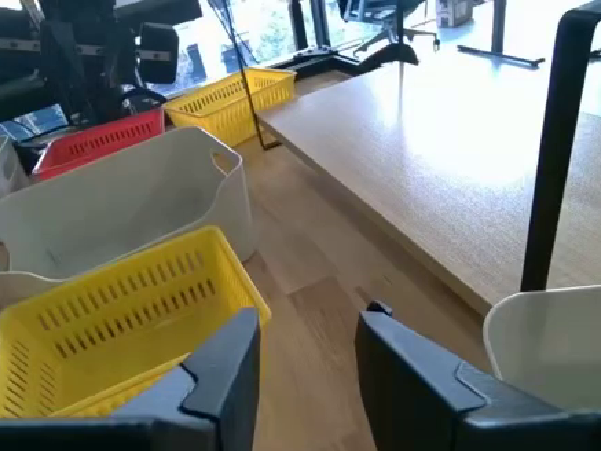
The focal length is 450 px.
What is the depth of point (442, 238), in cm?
26.9
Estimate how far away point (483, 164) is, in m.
0.328
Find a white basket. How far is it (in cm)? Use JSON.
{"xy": [154, 191], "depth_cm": 42.1}
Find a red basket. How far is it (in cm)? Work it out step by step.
Location: (147, 124)
Edge pixels: (37, 165), (163, 114)
Span in the image = √((163 - 37)² + (165 - 114)²) = 136 px
Physical span ≈ 16.4 cm
Distance = focal length × physical span / span in the image = 450 × 16.4 / 136 = 54.3 cm
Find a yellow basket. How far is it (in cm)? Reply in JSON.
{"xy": [92, 337], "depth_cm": 31.2}
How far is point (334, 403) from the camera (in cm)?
24.2
